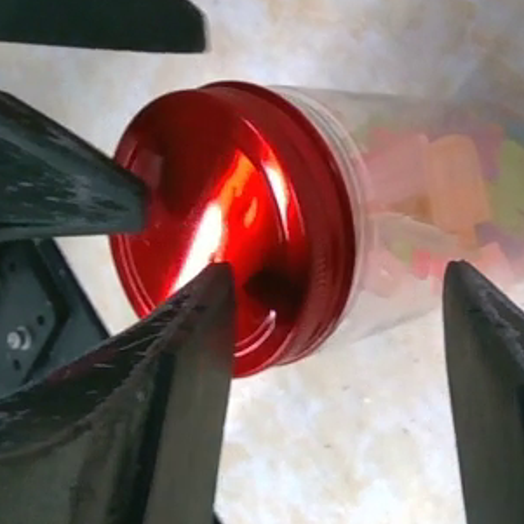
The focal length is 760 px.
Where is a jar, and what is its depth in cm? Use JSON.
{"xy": [331, 190], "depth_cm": 14.8}
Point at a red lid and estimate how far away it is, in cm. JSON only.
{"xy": [223, 150], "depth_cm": 15.2}
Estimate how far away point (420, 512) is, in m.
0.28
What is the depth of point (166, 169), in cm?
16.1
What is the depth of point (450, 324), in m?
0.13
